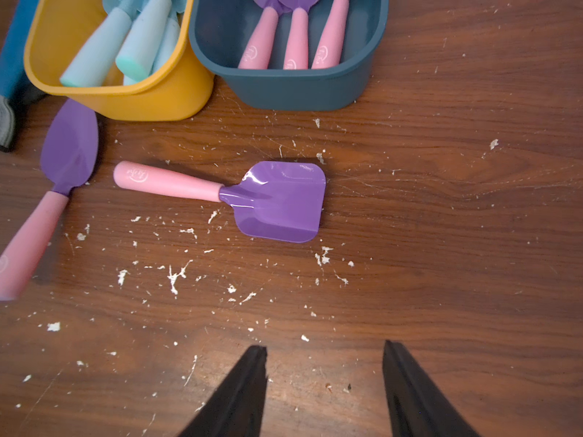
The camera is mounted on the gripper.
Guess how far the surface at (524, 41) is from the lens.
9 inches.

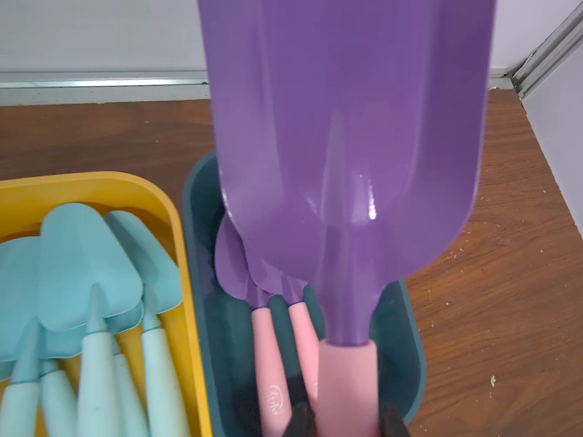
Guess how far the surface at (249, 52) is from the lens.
4 inches.

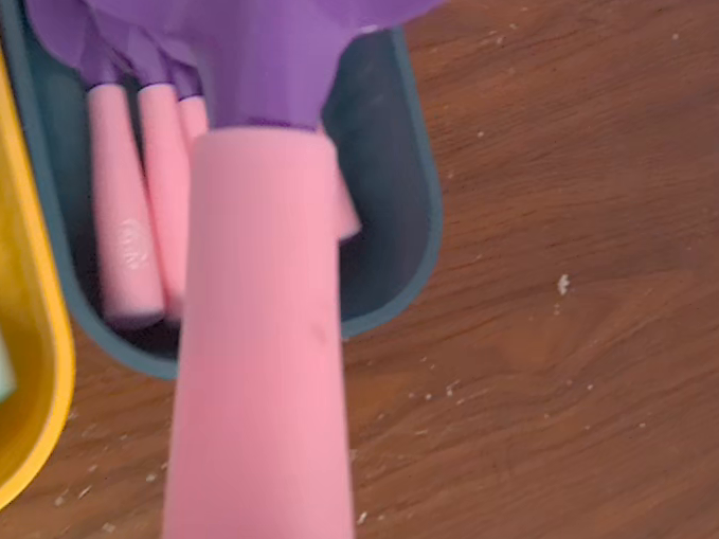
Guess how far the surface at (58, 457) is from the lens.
12 inches.

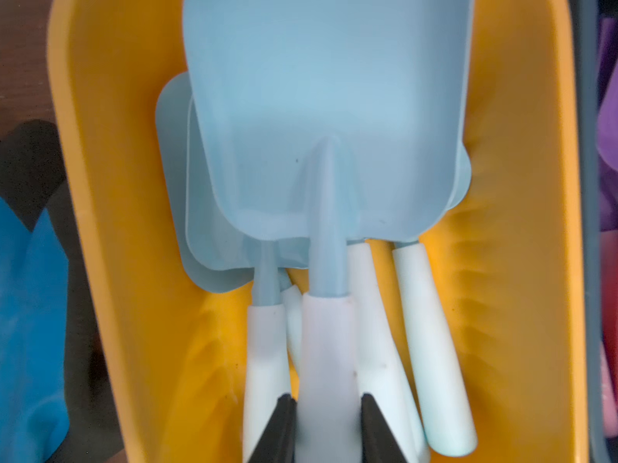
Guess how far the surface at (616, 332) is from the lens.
5 inches.

